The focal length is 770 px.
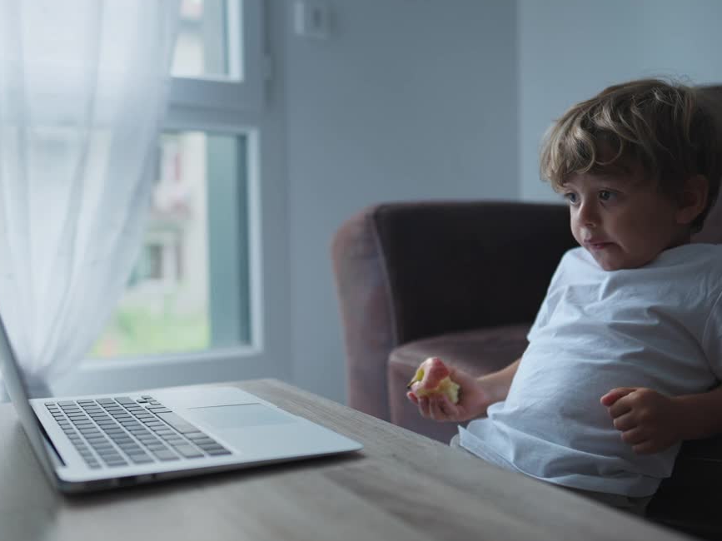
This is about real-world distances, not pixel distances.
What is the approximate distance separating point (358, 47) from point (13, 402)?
1.85 metres

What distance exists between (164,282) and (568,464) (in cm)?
181

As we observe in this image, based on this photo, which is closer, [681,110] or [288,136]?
[681,110]

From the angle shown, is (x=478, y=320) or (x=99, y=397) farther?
(x=478, y=320)

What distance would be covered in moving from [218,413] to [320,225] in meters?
1.54

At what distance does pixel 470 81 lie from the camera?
8.45 feet

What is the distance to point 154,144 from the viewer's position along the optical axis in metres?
1.91

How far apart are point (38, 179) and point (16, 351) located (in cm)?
40

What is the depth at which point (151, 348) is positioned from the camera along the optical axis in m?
2.21

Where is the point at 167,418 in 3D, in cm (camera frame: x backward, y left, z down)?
(-74, 18, 14)

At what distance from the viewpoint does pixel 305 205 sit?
2.26 metres

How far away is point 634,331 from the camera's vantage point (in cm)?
89

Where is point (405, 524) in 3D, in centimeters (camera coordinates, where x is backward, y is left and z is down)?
(-47, -3, 15)

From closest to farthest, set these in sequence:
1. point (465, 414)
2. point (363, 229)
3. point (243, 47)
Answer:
point (465, 414)
point (363, 229)
point (243, 47)

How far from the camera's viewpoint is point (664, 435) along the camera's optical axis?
767 mm

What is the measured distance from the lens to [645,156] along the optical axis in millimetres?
920

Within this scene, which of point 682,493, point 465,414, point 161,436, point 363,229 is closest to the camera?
point 161,436

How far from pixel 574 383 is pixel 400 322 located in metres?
0.66

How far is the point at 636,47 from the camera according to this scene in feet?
7.65

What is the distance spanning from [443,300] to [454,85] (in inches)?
46.6

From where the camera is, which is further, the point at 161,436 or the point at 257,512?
the point at 161,436

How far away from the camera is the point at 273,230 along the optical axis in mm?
2221

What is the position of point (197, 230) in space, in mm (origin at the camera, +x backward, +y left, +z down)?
(-2361, 497, -121)
